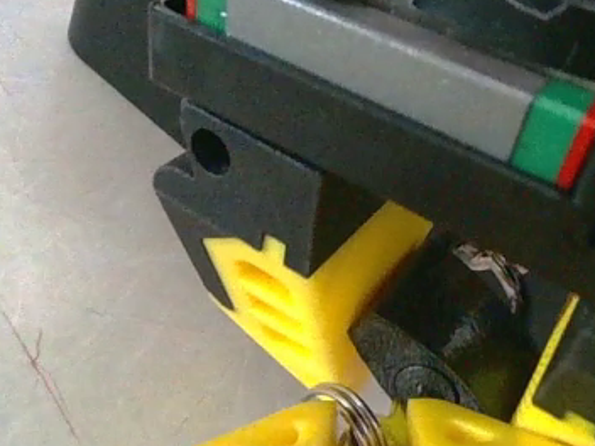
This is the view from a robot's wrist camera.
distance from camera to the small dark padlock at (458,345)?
Roughly 9.4 cm from the viewpoint.

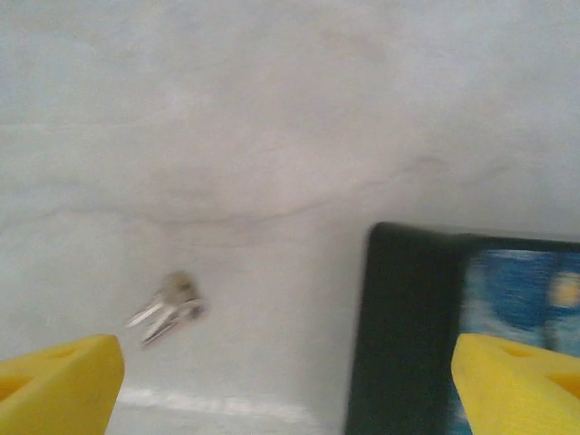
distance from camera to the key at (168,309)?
Roughly 19.5 cm from the viewpoint.

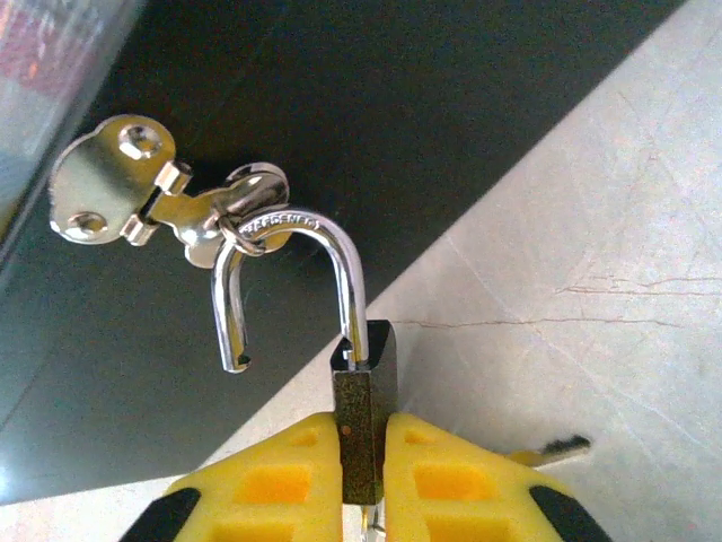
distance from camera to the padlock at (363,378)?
Roughly 8.3 cm from the viewpoint.

